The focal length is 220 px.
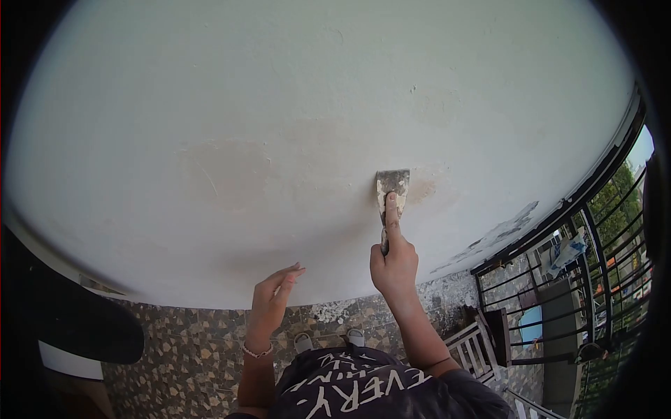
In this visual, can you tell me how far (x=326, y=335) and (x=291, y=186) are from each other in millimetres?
1396

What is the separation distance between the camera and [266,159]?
23.8 cm

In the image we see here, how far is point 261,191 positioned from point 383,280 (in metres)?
0.227

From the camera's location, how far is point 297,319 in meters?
1.397

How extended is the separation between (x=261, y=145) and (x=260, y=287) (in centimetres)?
25.7

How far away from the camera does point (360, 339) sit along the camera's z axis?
4.267 feet

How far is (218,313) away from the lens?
140.1 cm

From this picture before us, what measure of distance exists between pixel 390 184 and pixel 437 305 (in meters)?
1.606

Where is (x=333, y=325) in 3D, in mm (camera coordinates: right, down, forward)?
(4, 828, 1370)

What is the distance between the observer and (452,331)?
1363mm

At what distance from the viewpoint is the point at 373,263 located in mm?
327

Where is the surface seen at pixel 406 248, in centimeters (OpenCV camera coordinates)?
(11.4, 6.1, 31.3)

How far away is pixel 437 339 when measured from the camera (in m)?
0.320

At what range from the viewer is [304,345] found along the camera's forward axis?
127.1 cm

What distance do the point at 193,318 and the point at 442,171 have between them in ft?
6.398

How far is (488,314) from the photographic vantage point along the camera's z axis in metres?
1.019

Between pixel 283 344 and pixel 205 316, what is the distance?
2.257 feet

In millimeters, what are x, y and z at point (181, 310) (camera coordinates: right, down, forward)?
(-1337, 902, 1392)
